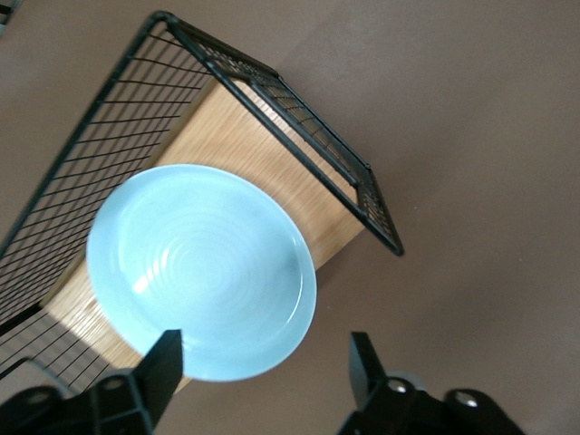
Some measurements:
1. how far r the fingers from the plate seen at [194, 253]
roughly 13.1 cm
